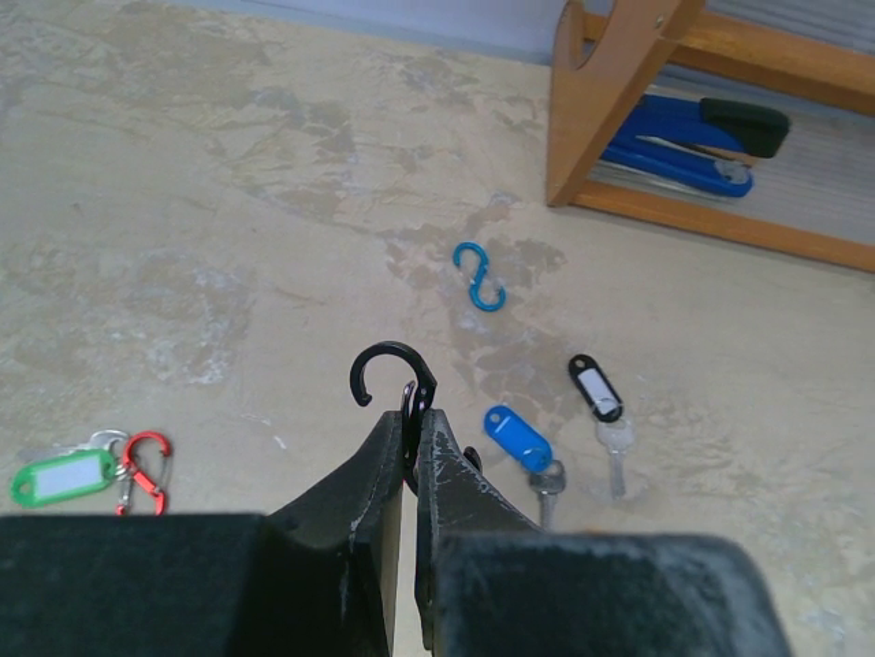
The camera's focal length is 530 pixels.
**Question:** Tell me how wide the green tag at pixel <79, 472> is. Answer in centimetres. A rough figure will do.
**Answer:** about 2 centimetres

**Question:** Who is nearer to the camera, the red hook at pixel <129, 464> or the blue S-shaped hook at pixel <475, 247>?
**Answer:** the red hook

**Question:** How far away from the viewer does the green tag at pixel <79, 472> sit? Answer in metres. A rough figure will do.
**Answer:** about 0.27 metres

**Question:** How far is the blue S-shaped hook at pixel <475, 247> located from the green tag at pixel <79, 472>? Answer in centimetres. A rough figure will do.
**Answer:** about 26 centimetres

